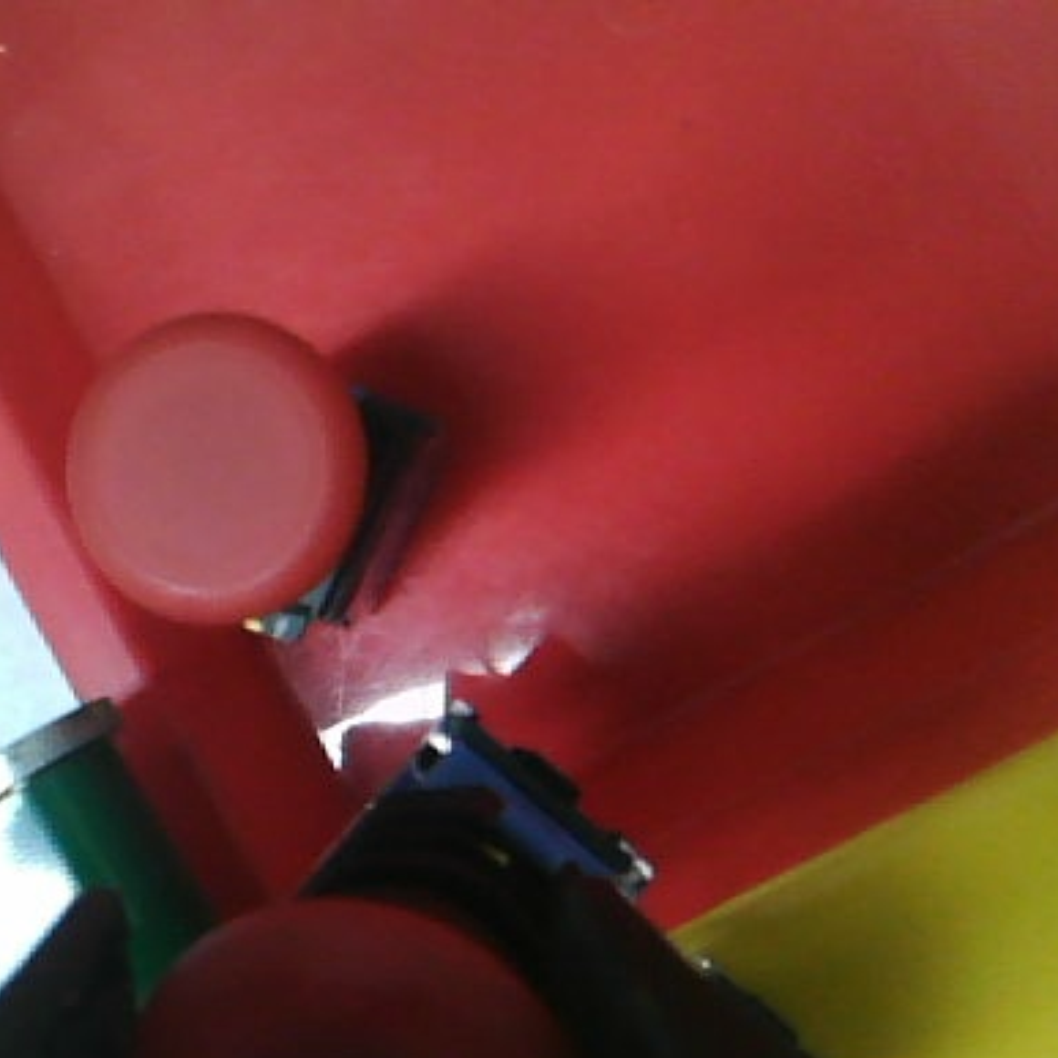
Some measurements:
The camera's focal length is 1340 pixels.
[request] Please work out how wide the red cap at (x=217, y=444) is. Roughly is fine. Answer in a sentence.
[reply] The red cap at (x=217, y=444) is approximately 38 mm in width.
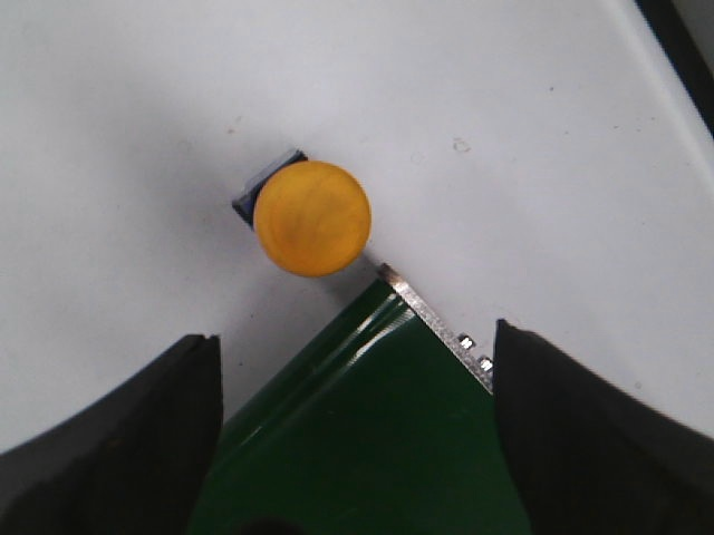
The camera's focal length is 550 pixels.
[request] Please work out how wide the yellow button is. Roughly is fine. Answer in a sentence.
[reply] The yellow button is approximately 38 mm in width.
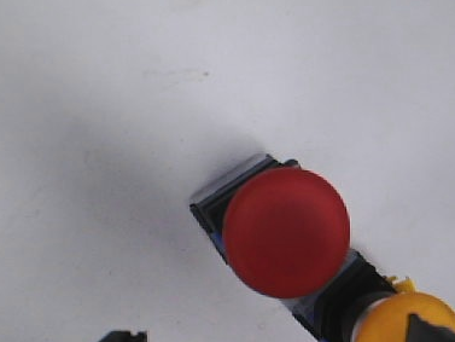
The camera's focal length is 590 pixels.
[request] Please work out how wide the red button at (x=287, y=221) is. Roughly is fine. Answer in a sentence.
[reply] The red button at (x=287, y=221) is approximately 38 mm in width.
